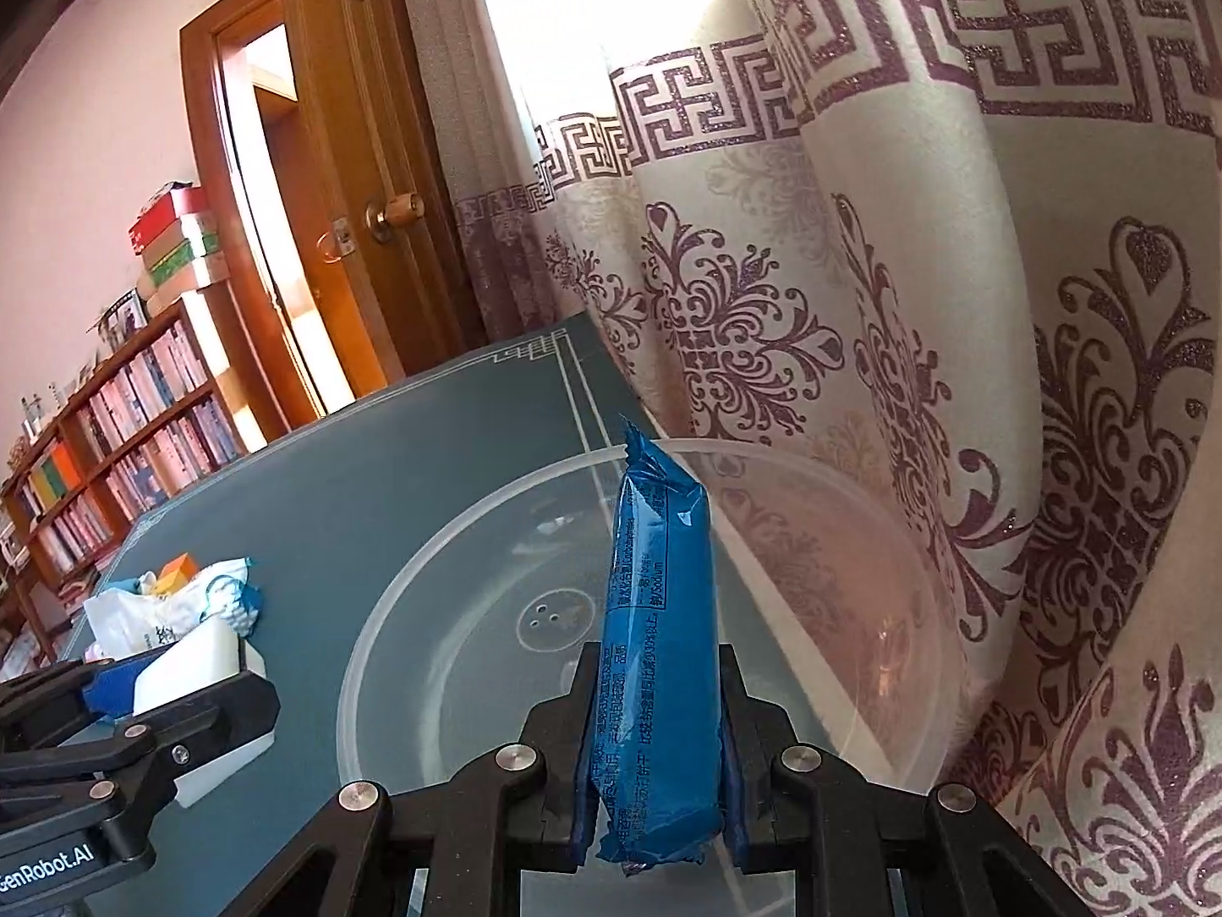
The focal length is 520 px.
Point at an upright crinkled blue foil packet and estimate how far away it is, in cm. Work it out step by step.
Position in the image: (660, 652)
Endpoints: (601, 646), (719, 644)
Span in the image = sqrt((719 - 601)^2 + (646 - 644)^2) = 118 px
True span: about 2.2 cm
Depth = focal length * true span / span in the image = 520 * 2.2 / 118 = 9.7 cm
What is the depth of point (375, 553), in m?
0.30
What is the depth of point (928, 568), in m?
0.16
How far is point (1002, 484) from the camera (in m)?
0.08
